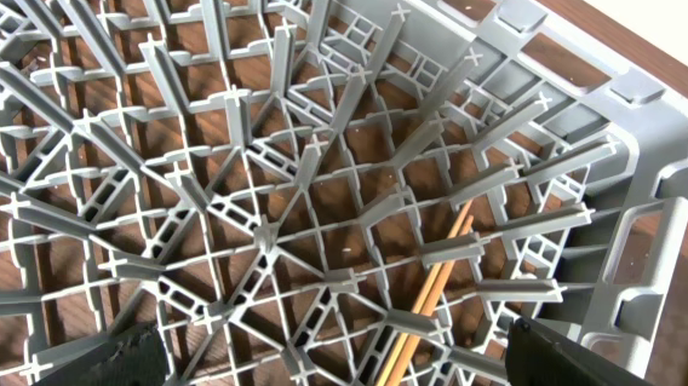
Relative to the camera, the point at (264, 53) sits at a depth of 0.320m.
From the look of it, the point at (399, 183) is 0.312m from the camera.
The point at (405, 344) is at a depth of 0.266m.
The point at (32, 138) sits 0.266m from the camera.
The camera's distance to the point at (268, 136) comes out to 0.301m.
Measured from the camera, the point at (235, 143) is 0.278m away.
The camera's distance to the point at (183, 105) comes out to 0.278m.
